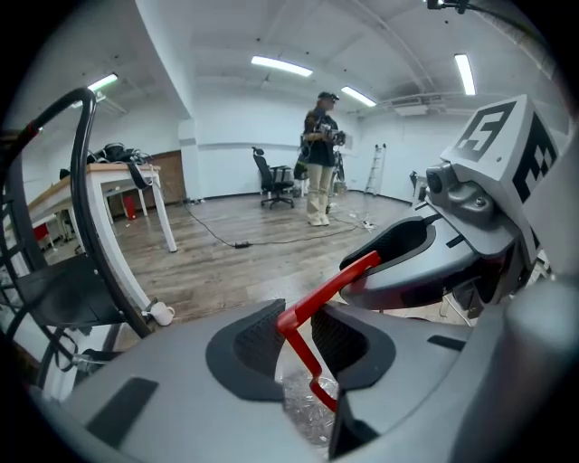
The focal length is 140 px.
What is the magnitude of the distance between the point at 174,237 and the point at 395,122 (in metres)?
6.19

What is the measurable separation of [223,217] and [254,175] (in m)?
2.23

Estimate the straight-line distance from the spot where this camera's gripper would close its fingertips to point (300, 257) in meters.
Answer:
0.97

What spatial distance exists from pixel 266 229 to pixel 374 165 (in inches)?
185.78

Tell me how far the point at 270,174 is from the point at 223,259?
1.94 meters

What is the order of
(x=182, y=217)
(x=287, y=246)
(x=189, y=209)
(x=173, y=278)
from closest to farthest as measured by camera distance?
(x=173, y=278) → (x=287, y=246) → (x=182, y=217) → (x=189, y=209)

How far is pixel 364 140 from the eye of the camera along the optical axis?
4.36m

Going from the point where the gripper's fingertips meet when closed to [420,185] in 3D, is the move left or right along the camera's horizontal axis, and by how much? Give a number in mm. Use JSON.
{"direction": "right", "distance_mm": 1570}

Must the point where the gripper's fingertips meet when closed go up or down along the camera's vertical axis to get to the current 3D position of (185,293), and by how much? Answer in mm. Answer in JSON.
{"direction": "down", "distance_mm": 320}

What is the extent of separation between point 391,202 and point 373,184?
118.1 centimetres

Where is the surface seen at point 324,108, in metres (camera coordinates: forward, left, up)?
(1.204, -0.326, 1.369)

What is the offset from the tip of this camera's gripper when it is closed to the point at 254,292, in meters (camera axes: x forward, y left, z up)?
(0.611, 0.234, -0.294)

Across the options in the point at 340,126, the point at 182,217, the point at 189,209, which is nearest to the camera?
the point at 182,217

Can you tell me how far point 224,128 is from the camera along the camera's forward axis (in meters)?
2.81

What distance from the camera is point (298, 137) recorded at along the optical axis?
12.022 ft

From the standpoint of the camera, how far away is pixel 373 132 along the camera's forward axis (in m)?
3.95

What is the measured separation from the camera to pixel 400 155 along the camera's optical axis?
11.215ft

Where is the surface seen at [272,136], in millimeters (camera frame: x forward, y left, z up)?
(3385, 620, 2677)

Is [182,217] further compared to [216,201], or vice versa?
[216,201]

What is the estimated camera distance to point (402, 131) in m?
3.09

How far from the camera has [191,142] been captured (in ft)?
8.30

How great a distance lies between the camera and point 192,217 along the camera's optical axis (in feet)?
6.52

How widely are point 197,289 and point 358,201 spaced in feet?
12.11

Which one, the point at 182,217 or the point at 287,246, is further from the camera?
the point at 182,217

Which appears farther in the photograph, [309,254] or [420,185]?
[420,185]

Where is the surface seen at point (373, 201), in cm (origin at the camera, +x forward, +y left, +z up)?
(356.7, -223.0, 85.7)

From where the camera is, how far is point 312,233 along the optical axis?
58.26 inches
